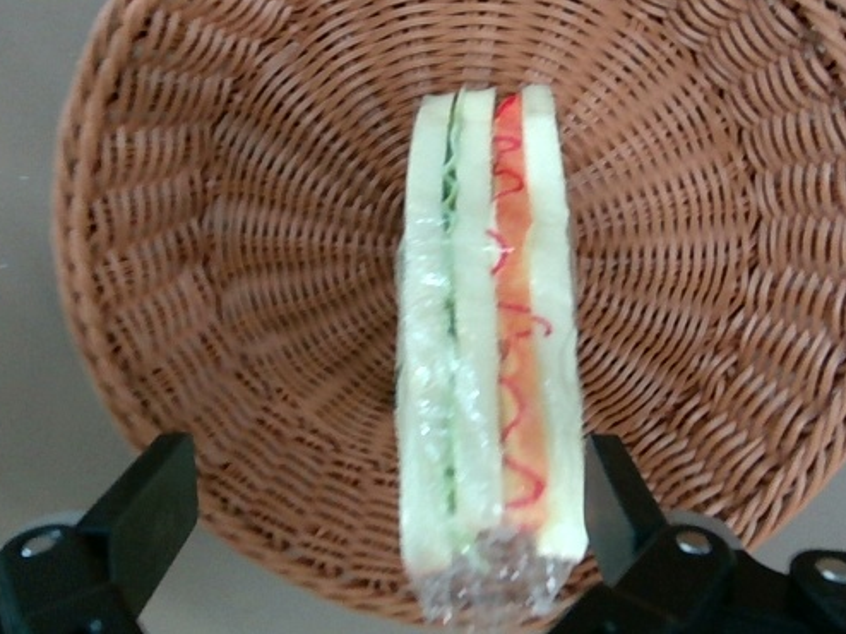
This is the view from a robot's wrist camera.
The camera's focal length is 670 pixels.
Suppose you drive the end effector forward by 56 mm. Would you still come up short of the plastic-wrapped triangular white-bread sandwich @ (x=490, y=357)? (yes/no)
no
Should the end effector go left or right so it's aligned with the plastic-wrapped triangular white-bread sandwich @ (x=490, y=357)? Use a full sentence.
The plastic-wrapped triangular white-bread sandwich @ (x=490, y=357) lies to the gripper's right.
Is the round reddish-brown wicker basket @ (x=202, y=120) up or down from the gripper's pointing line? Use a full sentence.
In the end effector's frame, pointing straight at the round reddish-brown wicker basket @ (x=202, y=120) requires the gripper to move up.
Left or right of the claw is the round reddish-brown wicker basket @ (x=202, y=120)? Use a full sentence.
From the hand's current position, the round reddish-brown wicker basket @ (x=202, y=120) is to the left.
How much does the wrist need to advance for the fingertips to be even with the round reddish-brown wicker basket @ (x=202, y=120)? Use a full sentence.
Counting only the direction the gripper points, the round reddish-brown wicker basket @ (x=202, y=120) is ahead of the jaw tips by 10.9 cm.
